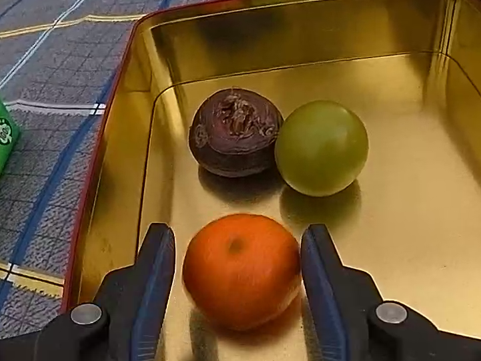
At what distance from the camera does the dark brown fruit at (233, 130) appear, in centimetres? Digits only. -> 16.6
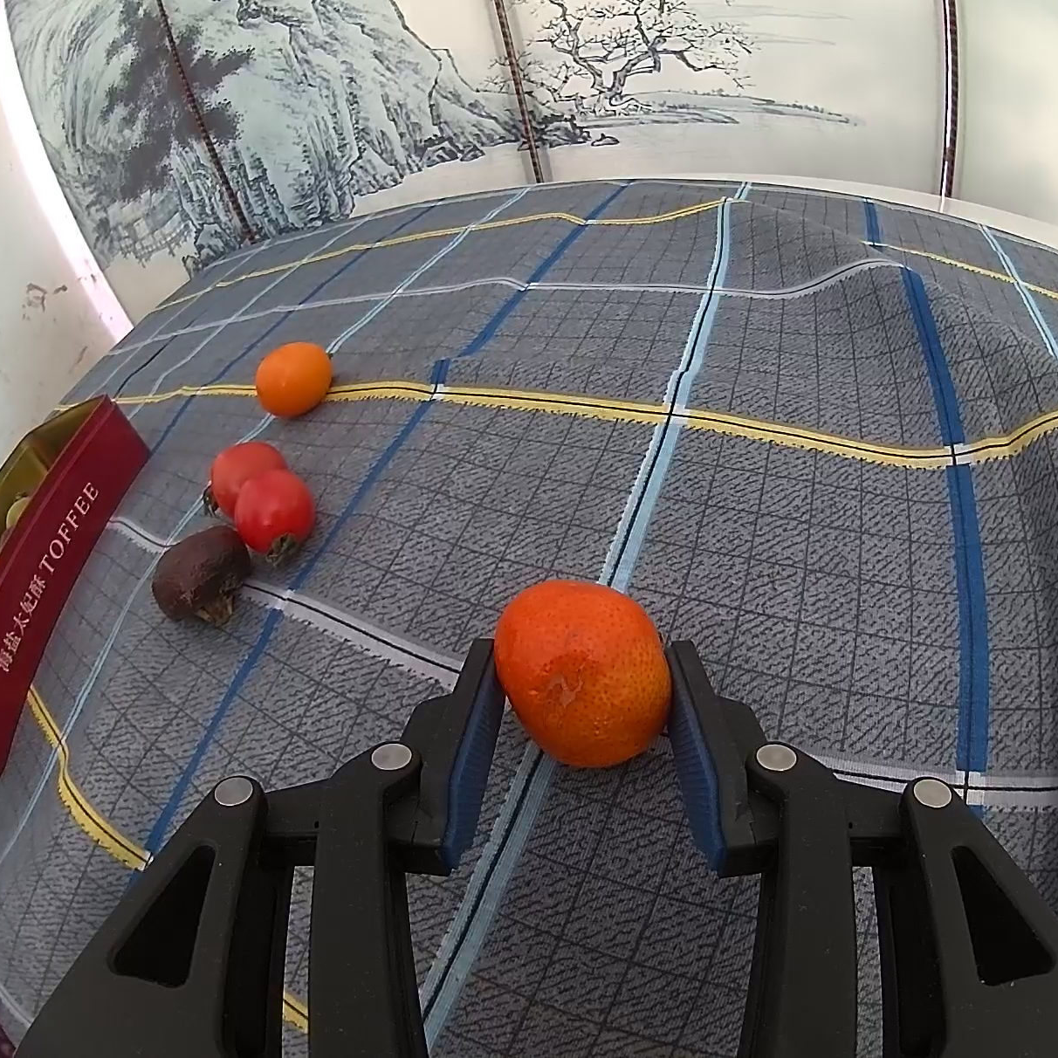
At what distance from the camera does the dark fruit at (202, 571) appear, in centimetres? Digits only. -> 14.6
